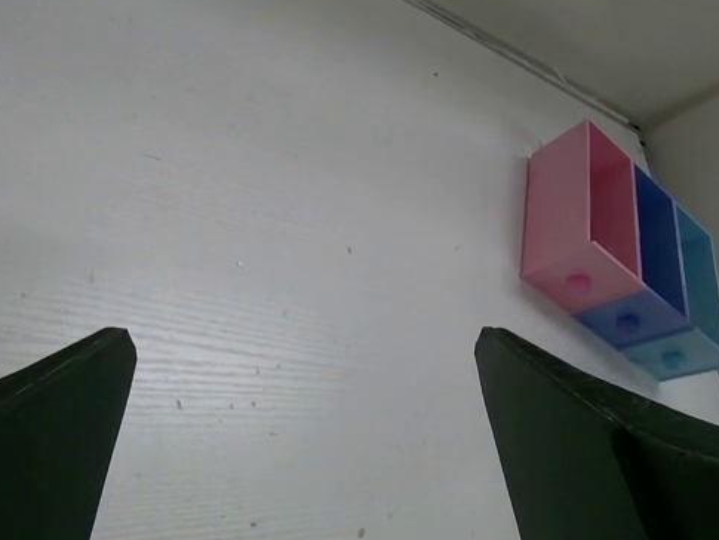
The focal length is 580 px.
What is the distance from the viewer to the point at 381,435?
1.200ft

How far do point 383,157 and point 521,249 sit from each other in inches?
6.60

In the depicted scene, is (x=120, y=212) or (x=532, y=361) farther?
(x=120, y=212)

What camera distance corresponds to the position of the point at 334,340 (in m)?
0.37

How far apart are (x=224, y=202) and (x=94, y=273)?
0.10m

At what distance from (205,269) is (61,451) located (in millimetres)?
231

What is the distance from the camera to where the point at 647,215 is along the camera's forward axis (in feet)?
2.10

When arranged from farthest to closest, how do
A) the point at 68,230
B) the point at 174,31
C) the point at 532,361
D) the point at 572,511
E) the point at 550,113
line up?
the point at 550,113 > the point at 174,31 > the point at 68,230 > the point at 532,361 > the point at 572,511

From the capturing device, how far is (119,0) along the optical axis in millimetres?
365

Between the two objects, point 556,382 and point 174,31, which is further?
point 174,31

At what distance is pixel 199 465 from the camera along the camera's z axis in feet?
0.94

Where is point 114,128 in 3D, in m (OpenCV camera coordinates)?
(-0.142, -0.082, 0.328)

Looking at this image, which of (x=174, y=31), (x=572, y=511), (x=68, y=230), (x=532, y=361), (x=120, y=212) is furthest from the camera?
(x=174, y=31)

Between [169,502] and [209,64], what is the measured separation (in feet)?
0.92

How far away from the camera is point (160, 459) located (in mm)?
276

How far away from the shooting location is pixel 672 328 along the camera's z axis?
544 mm

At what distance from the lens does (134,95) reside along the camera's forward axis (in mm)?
345

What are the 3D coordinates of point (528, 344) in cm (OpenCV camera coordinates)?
(3.6, 1.6, 12.7)

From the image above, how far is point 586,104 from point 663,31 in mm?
118

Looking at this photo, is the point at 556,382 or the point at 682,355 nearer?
the point at 556,382

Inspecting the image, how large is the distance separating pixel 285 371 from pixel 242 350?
3.0 cm

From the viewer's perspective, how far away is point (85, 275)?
286 millimetres

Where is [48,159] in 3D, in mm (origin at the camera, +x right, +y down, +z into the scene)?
(-164, -58, 296)
